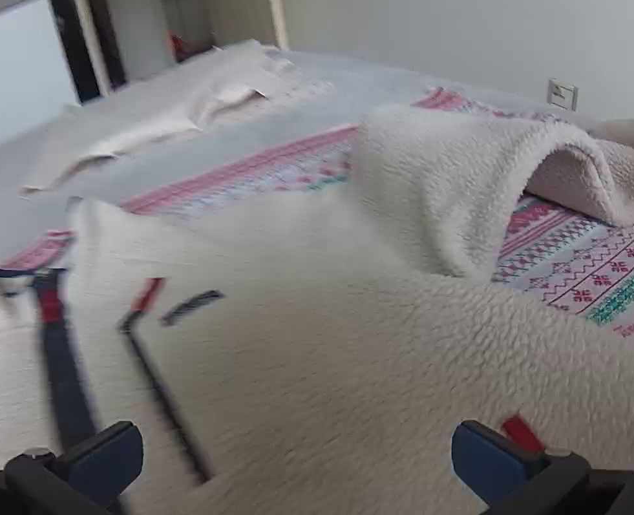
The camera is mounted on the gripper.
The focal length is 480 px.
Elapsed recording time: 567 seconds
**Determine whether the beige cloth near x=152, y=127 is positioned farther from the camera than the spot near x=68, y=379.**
Yes

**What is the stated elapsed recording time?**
The stated elapsed recording time is 567 seconds.

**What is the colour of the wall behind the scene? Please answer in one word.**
White

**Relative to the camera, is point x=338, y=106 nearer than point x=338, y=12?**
Yes

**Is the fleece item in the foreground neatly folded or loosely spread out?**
The fleece item is loosely spread out.

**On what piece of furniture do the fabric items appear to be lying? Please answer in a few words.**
On a bed

